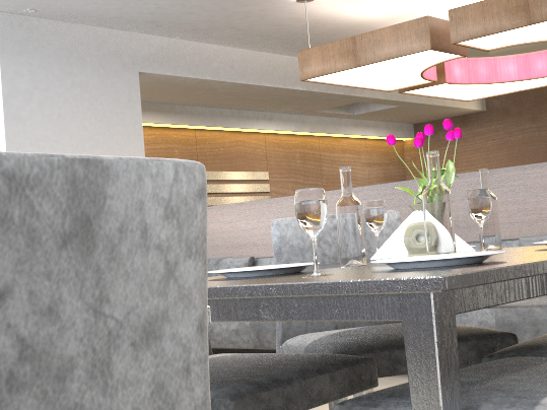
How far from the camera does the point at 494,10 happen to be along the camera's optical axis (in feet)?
18.4

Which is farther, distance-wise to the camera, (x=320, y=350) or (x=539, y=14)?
(x=539, y=14)

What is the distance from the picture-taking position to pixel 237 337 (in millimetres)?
5058

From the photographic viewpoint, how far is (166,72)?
7.45 m

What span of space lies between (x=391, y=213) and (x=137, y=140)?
4894 millimetres

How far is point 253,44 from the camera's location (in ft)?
26.3

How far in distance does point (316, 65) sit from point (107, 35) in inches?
67.1

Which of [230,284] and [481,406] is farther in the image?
[230,284]

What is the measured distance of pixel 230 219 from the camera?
624cm

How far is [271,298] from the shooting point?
52.5 inches

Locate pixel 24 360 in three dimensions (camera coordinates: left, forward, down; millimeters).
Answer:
(158, 568, 99)

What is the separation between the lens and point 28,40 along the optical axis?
6481mm

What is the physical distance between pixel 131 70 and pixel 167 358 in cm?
668

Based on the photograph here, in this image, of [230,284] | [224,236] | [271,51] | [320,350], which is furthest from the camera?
[271,51]

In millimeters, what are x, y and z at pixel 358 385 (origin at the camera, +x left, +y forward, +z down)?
(-170, 1793, 360)

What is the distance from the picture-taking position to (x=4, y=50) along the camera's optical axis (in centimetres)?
633

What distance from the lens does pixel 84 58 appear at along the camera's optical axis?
6.83 metres

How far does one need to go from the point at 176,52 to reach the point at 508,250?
229 inches

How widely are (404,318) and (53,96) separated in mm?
5800

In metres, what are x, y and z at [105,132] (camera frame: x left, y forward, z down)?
(1.30, 6.91, -0.56)

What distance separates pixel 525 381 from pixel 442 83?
6.25 m

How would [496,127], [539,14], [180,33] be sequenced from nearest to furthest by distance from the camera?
1. [539,14]
2. [180,33]
3. [496,127]

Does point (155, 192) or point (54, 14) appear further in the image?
point (54, 14)
